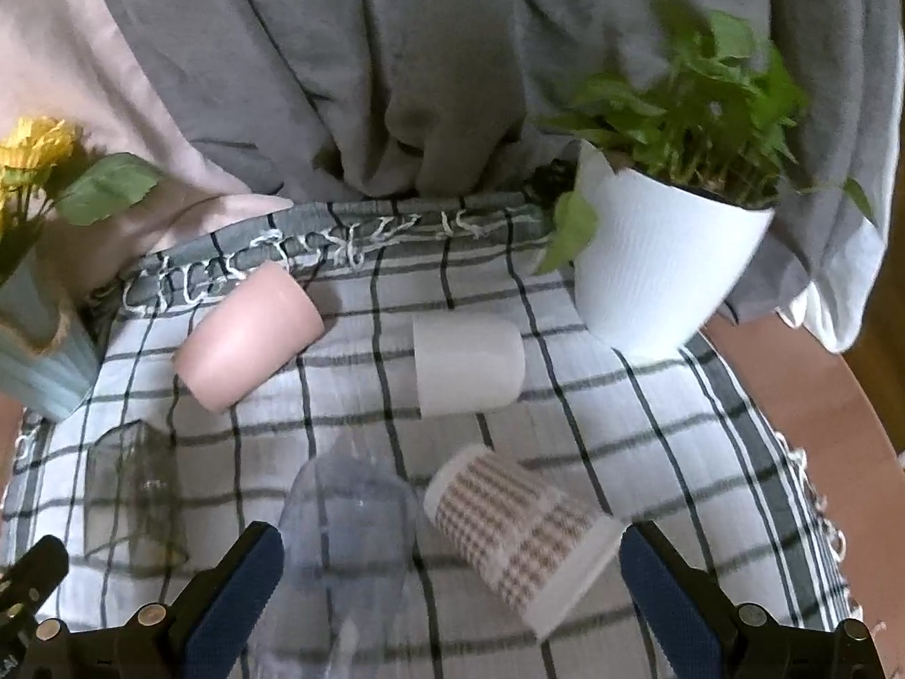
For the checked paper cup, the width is 5.7 cm.
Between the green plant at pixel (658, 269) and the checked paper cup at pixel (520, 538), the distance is 18.2 cm.
